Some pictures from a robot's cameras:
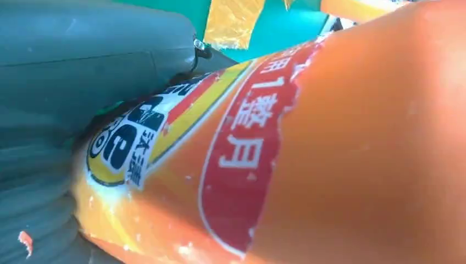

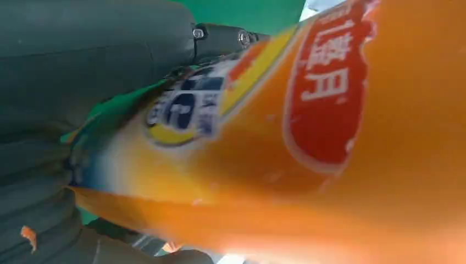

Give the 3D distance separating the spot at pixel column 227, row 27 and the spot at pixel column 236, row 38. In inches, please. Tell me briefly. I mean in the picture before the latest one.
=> Close to 1.3 inches.
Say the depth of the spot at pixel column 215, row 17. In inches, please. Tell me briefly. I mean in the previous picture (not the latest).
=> 15.0 inches.
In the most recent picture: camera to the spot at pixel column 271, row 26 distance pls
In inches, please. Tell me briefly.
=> I'd estimate 22.7 inches.
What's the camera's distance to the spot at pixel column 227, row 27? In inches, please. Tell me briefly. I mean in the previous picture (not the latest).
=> Roughly 16.1 inches from the viewpoint.
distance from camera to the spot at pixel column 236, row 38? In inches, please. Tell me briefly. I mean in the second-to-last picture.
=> Roughly 17.2 inches from the viewpoint.
